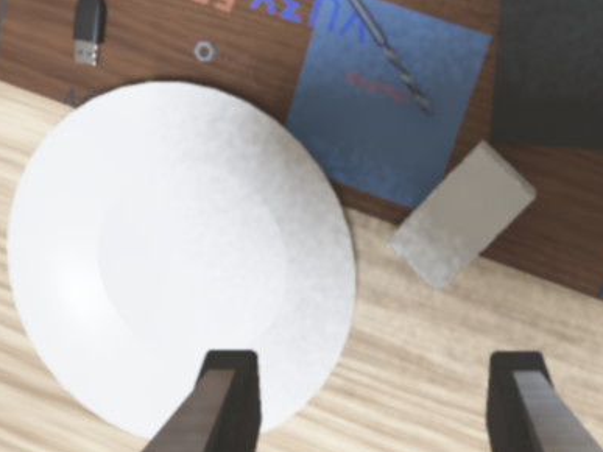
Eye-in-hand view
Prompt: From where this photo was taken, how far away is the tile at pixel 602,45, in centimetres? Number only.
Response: 35.8

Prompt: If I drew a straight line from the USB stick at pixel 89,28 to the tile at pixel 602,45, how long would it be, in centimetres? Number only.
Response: 26.6

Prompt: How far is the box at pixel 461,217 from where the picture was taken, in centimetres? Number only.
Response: 36.5

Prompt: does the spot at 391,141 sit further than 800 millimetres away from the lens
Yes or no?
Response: no

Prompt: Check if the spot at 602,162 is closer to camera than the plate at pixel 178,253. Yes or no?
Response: yes

